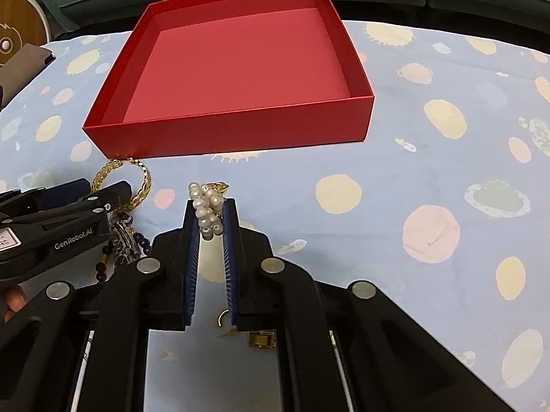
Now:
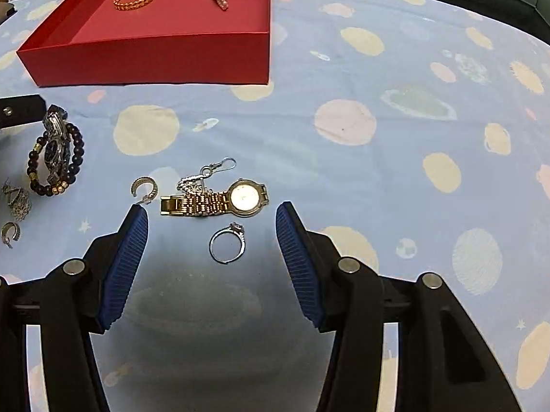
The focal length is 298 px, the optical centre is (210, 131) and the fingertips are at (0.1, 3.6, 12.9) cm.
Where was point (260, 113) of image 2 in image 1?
[348, 233]
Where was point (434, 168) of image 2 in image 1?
[504, 276]
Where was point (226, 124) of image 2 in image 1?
[314, 246]
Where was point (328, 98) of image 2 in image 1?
[415, 205]
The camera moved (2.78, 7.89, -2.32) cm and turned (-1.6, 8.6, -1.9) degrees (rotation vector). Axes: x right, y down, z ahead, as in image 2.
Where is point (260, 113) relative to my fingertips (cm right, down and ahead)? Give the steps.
Same point in image 1: (348, 233)
Lens distortion: too large to triangulate
Estimated depth ≈ 21.7 cm
Right of the camera = (x - centre x) * depth / focal length = (260 - 210) * 21.7 / 298 = 3.6 cm
Down from the camera = (y - centre y) * depth / focal length = (113 - 131) * 21.7 / 298 = -1.3 cm
Offset = (right, down, depth) - fingertips = (3.6, -1.3, 21.7) - (0.1, 3.6, 12.9) = (3.5, -4.9, 8.8) cm
Between the fingers? no
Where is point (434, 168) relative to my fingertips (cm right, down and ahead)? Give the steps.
Same point in image 1: (504, 276)
Lens distortion: too large to triangulate
Estimated depth ≈ 16.4 cm
Right of the camera ≈ 15.8 cm
Down from the camera ≈ 2.7 cm
Offset = (right, down, depth) - fingertips = (15.8, 2.7, 16.4) - (0.1, 3.6, 12.9) = (15.7, -0.9, 3.5) cm
Between the fingers? no
